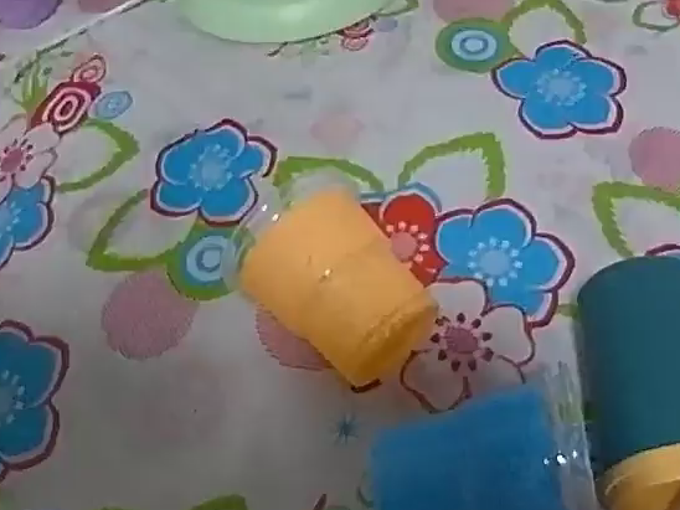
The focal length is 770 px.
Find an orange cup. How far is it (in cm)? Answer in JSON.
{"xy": [319, 266], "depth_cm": 32.3}
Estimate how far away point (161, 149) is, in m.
0.451
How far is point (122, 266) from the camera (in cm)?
40.4
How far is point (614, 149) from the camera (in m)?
0.429
